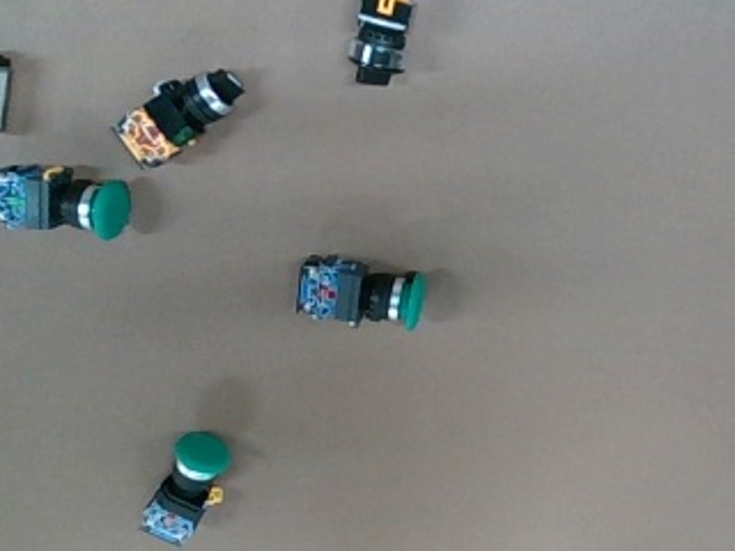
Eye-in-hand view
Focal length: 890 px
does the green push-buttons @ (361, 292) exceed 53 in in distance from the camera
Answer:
No.
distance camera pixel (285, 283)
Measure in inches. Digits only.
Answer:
23.9
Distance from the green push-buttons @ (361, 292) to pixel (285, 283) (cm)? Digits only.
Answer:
6.0
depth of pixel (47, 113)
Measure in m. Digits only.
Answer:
0.594
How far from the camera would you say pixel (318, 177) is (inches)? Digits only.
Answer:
22.9
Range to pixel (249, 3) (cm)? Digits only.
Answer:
55.2
